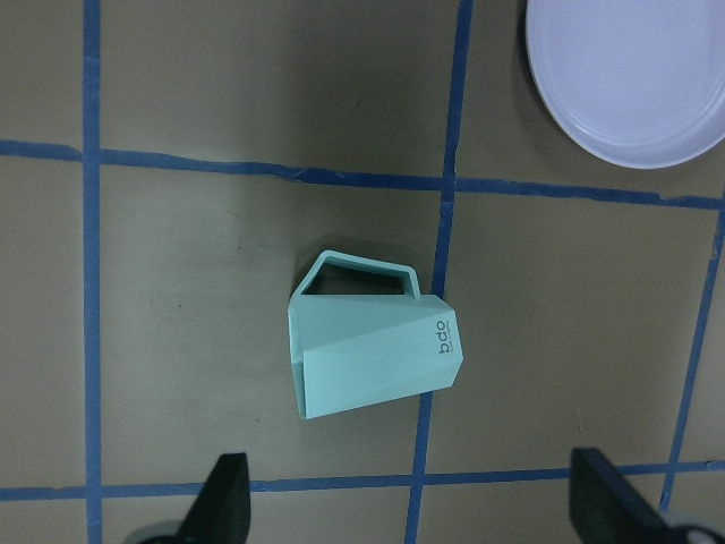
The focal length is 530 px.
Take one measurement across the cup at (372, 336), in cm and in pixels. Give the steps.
Real size ~ 9.7 cm
Endpoints: (357, 256), (384, 401)
Apparent size = sqrt((384 - 357)**2 + (401 - 256)**2) = 147 px
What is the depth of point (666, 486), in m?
0.478
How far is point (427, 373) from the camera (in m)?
0.333
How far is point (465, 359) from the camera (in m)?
0.410
